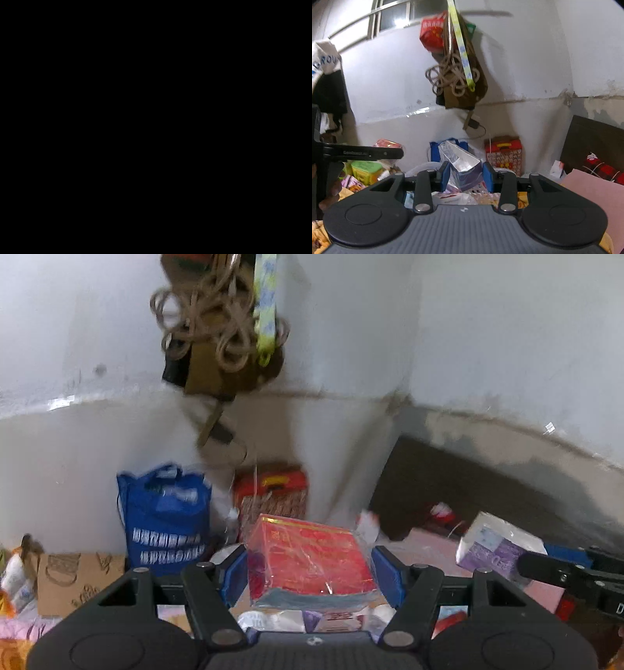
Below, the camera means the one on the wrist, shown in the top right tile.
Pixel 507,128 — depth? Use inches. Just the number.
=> 39.4
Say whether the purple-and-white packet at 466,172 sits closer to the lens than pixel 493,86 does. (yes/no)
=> Yes.
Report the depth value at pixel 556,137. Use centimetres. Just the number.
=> 101.6
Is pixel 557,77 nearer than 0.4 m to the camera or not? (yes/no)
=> No.
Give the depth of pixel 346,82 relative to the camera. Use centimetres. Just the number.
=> 89.4
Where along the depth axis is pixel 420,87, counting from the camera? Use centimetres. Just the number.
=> 93.7
